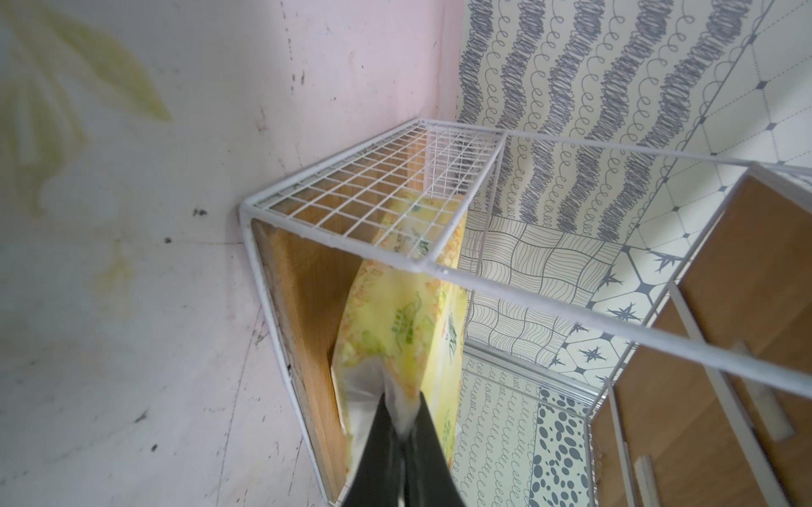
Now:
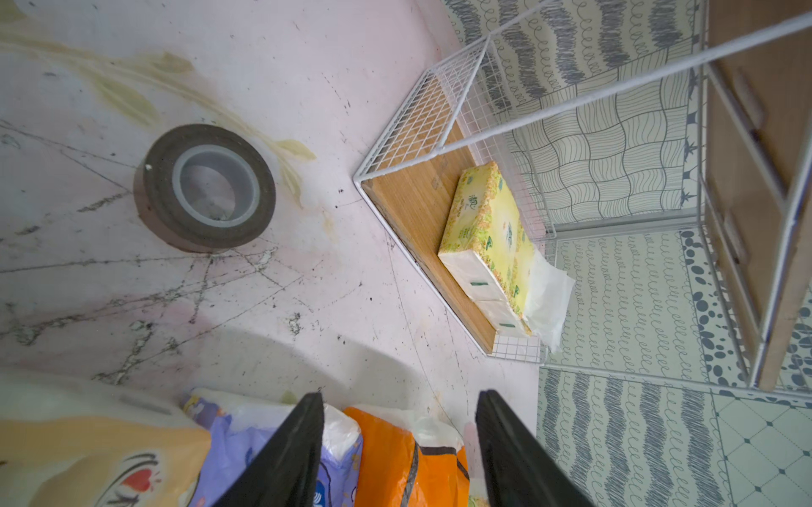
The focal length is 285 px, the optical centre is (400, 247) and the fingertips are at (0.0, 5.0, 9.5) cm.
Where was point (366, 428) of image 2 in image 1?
out of view
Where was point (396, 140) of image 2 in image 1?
[350, 183]
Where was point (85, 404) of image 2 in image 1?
out of view
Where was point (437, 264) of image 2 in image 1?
[322, 377]
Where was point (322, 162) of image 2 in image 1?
[184, 137]
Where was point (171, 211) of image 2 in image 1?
out of view
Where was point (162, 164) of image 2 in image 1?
out of view
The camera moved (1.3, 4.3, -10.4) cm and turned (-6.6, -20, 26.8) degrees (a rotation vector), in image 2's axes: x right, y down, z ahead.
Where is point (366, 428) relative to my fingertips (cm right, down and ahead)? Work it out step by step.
In image 1: out of view, so can't triangulate
Estimated depth ≈ 18.7 cm
Right of the camera ≈ -2.3 cm
Down from the camera ≈ 11.2 cm
Offset = (right, down, depth) − fingertips = (-2.3, 11.2, 18.7) − (0.0, 5.0, 9.5) = (-2.3, 6.2, 9.2) cm
If I closed now, would that point be between the fingertips? no
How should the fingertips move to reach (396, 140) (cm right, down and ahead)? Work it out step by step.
In image 1: (350, 183)
Lens distortion: small, but non-square pixels can throw off triangulation
Estimated depth ≈ 26.6 cm
Right of the camera ≈ -0.4 cm
Down from the camera ≈ -9.3 cm
Offset = (right, down, depth) − fingertips = (-0.4, -9.3, 26.6) − (0.0, 5.0, 9.5) = (-0.4, -14.3, 17.1) cm
If I closed now, would that point be between the fingertips? no
